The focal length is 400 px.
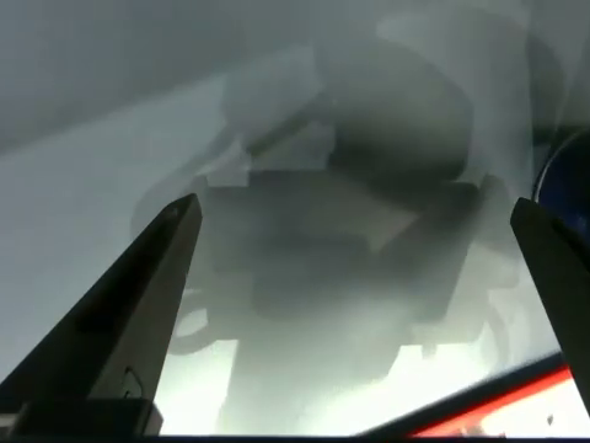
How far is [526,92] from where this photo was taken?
136mm

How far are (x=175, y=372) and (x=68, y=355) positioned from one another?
7.6 cm

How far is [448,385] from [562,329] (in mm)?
64

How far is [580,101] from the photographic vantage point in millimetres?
135

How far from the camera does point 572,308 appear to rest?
0.299 feet

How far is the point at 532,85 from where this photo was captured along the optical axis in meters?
0.136

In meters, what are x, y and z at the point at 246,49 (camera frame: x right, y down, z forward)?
(-0.016, -0.058, 0.140)

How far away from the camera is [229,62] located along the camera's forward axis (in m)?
0.140

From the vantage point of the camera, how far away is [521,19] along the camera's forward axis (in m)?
0.136

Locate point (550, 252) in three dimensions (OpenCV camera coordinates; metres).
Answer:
(0.068, 0.008, 0.101)

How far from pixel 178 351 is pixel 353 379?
0.208 ft

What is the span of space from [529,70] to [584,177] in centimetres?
4.3

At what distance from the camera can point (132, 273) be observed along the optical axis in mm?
98

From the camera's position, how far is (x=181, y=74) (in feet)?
0.461

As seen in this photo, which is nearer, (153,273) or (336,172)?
(153,273)

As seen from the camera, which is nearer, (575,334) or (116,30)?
(575,334)

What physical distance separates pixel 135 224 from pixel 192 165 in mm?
28

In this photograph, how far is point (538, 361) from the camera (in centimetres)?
14.4

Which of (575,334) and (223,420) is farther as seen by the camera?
(223,420)

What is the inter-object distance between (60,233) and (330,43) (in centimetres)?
11.3

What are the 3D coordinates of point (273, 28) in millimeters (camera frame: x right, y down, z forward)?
(-7, -66, 139)
